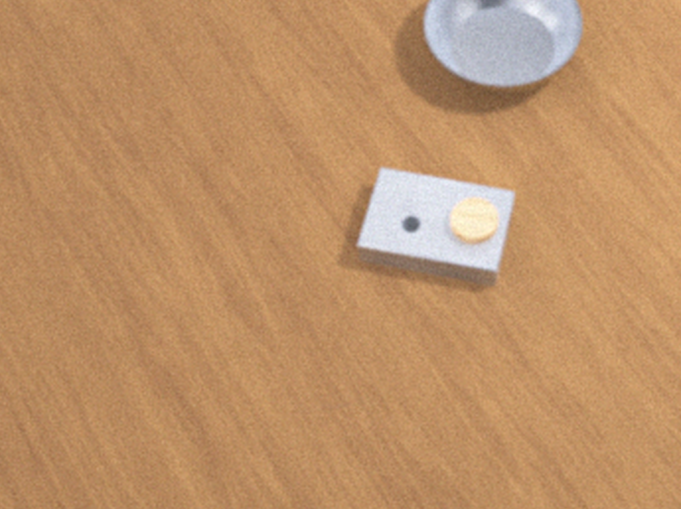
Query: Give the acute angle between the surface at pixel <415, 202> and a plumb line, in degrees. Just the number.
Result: 90
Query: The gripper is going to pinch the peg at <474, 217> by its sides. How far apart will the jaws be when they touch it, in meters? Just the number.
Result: 0.030
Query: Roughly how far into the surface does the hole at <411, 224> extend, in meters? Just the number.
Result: 0.012
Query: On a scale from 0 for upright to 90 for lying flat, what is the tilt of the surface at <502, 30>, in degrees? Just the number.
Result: 90
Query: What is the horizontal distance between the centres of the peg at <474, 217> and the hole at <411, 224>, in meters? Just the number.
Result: 0.040
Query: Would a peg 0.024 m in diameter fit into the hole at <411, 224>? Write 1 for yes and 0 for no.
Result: 0
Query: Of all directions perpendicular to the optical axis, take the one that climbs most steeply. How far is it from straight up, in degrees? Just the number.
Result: 60
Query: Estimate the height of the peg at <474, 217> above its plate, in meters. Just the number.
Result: 0.008
